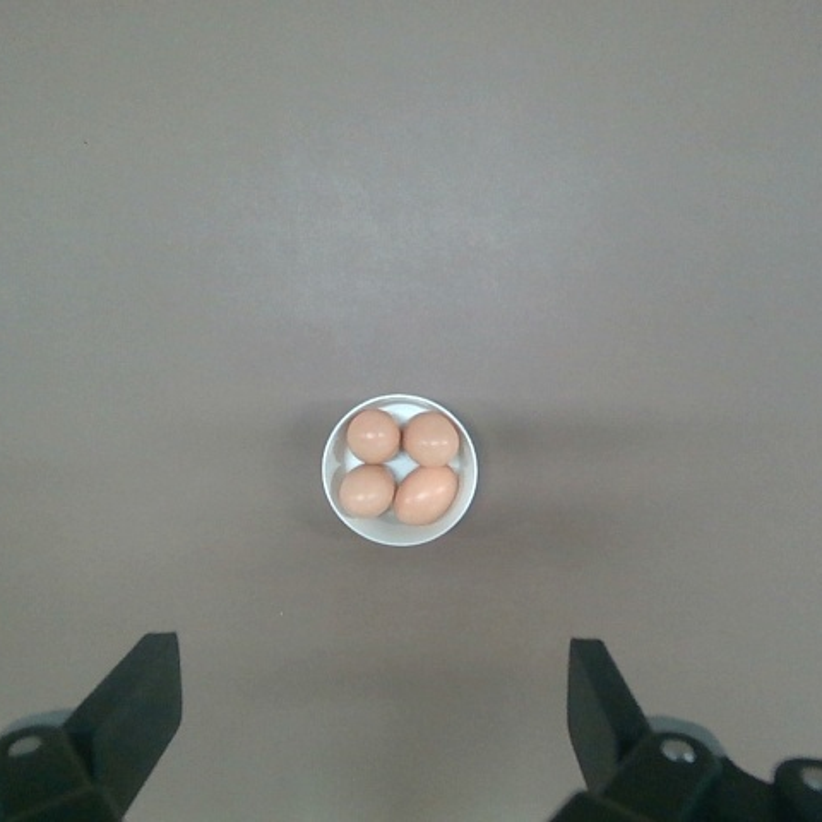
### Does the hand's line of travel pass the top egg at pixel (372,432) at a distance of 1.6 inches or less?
yes

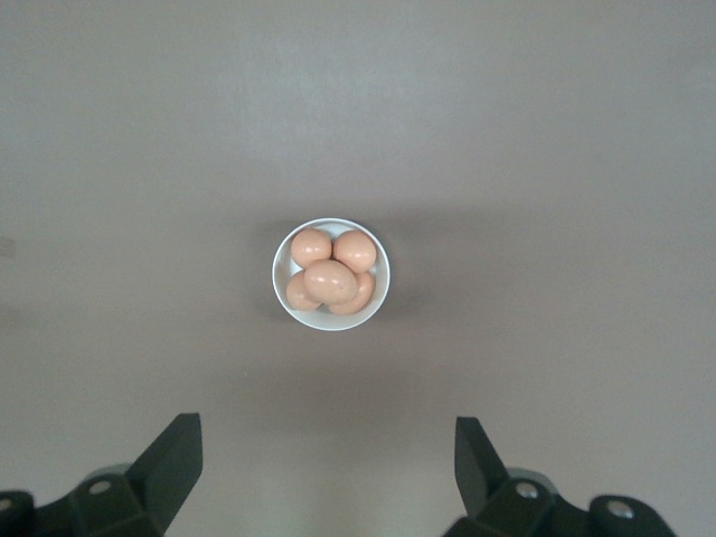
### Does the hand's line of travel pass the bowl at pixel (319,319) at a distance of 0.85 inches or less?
no

